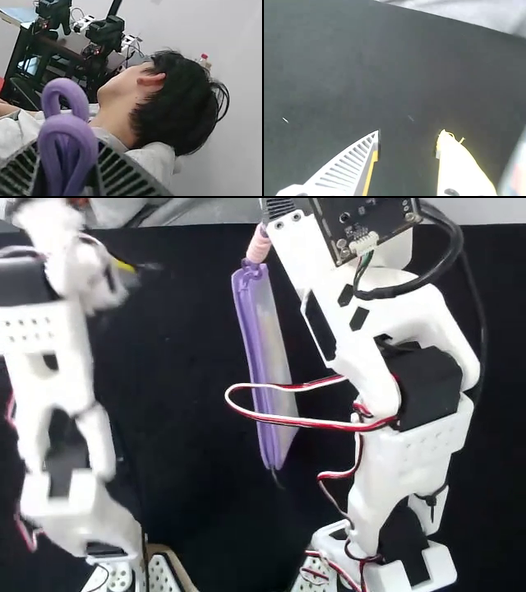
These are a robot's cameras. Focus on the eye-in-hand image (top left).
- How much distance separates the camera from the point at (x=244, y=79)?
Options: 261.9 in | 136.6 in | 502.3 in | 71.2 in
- 71.2 in
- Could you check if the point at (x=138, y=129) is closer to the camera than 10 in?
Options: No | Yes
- No
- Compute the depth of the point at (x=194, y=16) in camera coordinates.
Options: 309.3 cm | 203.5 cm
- 203.5 cm
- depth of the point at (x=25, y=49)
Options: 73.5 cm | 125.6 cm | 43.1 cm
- 125.6 cm
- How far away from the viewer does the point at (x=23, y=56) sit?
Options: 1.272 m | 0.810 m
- 1.272 m
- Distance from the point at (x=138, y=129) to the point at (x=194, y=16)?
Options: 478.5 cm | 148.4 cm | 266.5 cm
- 148.4 cm
